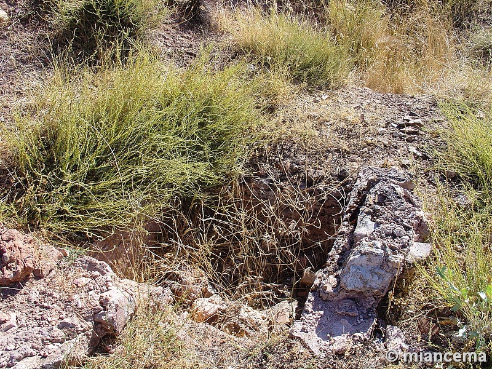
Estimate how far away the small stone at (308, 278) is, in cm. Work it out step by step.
Opposite edges: (310, 268), (303, 285)
Physical size ≈ 11.0 cm
Size in the image = √((310 − 303)² + (285 − 268)²) = 18 px
Focal length ≈ 440 px
Depth = focal length × physical size ÷ size in the image = 440 × 11.0 ÷ 18 = 268.9 cm
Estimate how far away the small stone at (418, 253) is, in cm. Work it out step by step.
Opposite edges: (407, 253), (430, 253)
Physical size ≈ 11.6 cm
Size in the image = 430 − 407 = 23 px
Depth = focal length × physical size ÷ size in the image = 440 × 11.6 ÷ 23 = 221.9 cm
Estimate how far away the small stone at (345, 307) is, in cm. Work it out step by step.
Opposite edges: (335, 310), (358, 310)
Physical size ≈ 10.9 cm
Size in the image = 358 − 335 = 23 px
Depth = focal length × physical size ÷ size in the image = 440 × 10.9 ÷ 23 = 208.5 cm
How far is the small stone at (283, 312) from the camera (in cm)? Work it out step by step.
Opposite edges: (269, 310), (295, 310)
Physical size ≈ 14.9 cm
Size in the image = 295 − 269 = 26 px
Depth = focal length × physical size ÷ size in the image = 440 × 14.9 ÷ 26 = 252.2 cm
